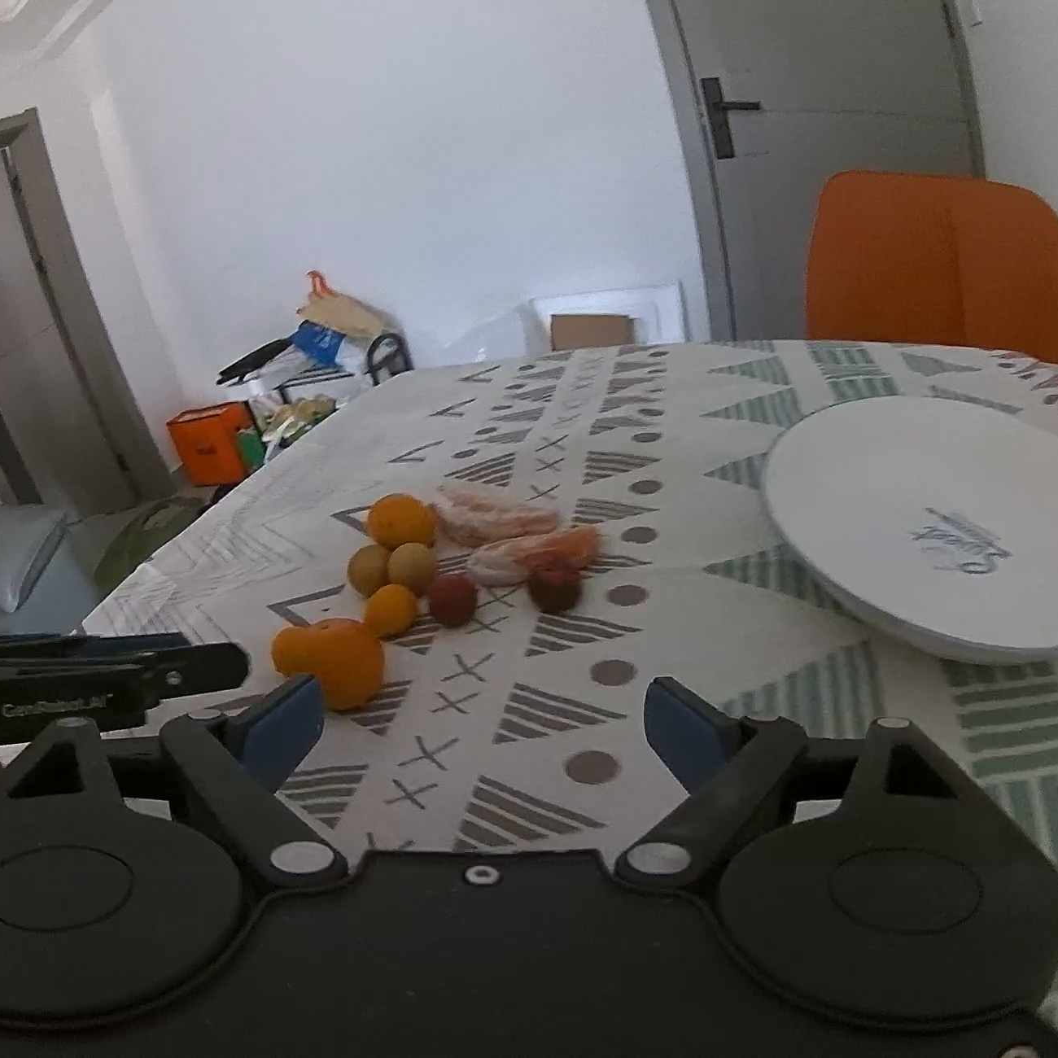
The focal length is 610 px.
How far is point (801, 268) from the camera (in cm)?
136.5
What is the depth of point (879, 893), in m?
0.043
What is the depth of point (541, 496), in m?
0.362
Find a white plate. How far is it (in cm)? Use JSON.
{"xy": [950, 523], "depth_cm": 23.7}
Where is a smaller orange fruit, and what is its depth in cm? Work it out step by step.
Pixel: (399, 519)
Endpoints: (366, 525), (434, 517)
Apparent size = sqrt((434 - 366)^2 + (525 - 517)^2) = 68 px
True size: about 3.7 cm
Depth = focal length * true size / apparent size = 610 * 3.7 / 68 = 33.2 cm
